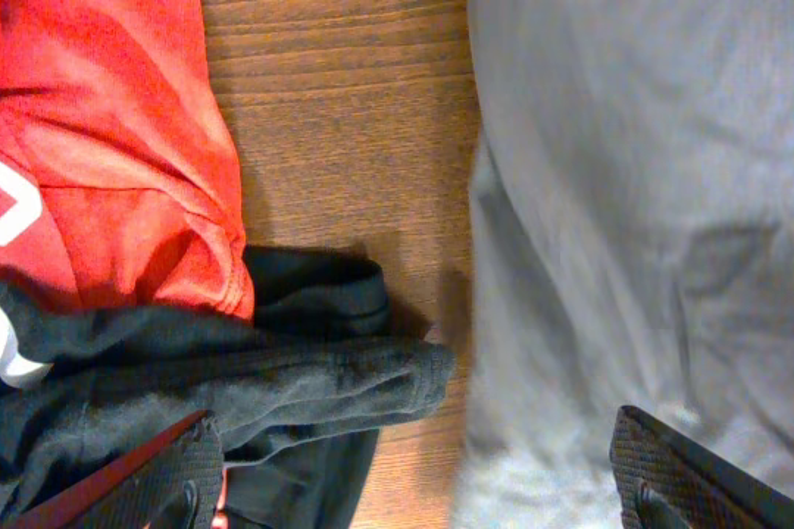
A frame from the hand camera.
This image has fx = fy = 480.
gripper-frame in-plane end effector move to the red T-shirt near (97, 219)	left by 12.1 centimetres and up by 0.9 centimetres
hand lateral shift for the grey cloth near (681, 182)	right by 11.3 centimetres
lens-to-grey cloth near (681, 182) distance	20.4 centimetres
